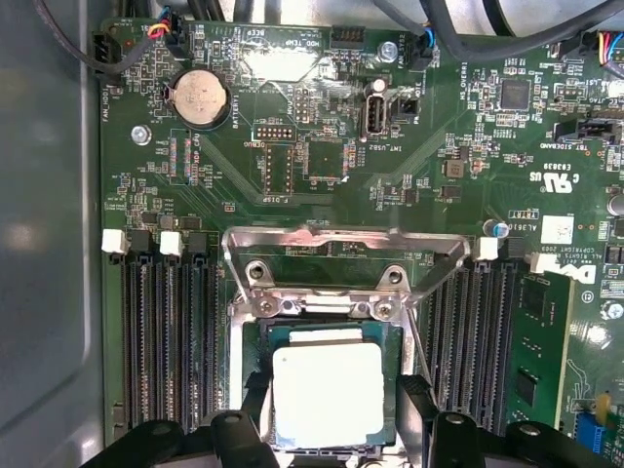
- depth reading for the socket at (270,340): 154 millimeters
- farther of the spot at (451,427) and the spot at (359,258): the spot at (359,258)
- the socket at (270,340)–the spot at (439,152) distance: 101 millimeters
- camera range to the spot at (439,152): 155 millimeters
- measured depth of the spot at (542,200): 157 millimeters
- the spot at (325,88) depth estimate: 151 millimeters
